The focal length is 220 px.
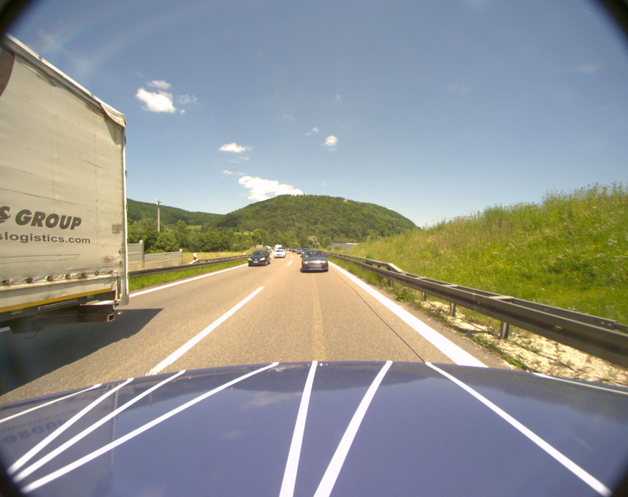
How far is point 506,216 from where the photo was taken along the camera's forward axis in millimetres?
11644

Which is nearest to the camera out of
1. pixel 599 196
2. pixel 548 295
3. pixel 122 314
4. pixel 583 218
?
pixel 122 314

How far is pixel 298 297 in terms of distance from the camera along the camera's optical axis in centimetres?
755

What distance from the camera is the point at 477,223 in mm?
12014

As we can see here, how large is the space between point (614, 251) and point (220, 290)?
12.3m

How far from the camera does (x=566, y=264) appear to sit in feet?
20.3

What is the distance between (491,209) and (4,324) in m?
17.0

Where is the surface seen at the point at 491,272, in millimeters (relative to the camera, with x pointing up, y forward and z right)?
(-792, 7970, 6370)

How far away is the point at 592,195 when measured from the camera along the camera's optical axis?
8289 millimetres

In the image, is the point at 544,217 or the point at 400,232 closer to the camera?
the point at 544,217

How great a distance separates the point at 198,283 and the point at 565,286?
13677mm

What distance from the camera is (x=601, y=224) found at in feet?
23.5

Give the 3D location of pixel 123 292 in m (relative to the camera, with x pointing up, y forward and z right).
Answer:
(-0.73, 3.84, -3.34)

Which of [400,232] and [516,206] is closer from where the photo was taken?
[516,206]

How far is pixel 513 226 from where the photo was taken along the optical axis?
994 centimetres

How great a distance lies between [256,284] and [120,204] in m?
7.16

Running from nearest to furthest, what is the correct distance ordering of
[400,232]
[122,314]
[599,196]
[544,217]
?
[122,314] < [599,196] < [544,217] < [400,232]

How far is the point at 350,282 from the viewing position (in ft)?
34.1

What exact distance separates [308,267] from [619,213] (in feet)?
40.2

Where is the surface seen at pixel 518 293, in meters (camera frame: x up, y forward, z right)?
(-1.23, 6.32, 5.83)

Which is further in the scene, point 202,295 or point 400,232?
point 400,232

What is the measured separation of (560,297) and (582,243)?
288cm

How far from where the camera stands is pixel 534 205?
1067 cm
